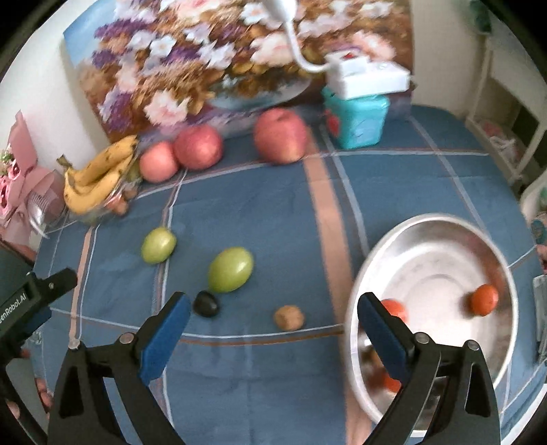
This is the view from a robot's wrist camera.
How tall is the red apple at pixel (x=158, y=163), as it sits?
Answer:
It's 5.1 cm tall.
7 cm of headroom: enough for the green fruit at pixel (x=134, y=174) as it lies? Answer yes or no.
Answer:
yes
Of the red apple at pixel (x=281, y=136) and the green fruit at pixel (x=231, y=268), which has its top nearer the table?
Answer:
It's the green fruit.
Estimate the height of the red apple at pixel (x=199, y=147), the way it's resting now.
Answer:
I'd say 5.3 cm.
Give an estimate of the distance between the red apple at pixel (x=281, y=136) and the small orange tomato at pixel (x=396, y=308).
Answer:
Estimated: 23.0 cm.
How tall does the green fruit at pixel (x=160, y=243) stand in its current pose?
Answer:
It's 3.0 cm tall.
